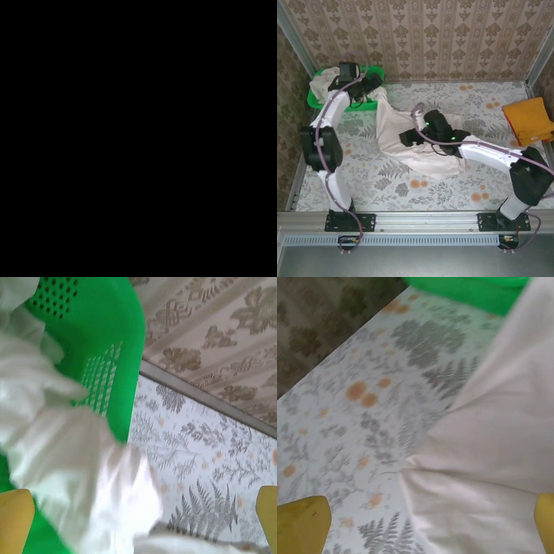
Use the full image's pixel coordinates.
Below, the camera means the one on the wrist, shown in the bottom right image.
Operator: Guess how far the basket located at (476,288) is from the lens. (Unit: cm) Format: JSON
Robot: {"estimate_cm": 34.1}
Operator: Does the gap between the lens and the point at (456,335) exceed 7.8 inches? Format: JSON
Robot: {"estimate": true}
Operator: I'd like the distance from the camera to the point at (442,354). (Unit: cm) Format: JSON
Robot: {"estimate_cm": 37.8}
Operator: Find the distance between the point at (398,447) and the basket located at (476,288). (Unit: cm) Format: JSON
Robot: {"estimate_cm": 25.6}
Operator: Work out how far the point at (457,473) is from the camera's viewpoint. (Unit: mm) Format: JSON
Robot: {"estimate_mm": 249}
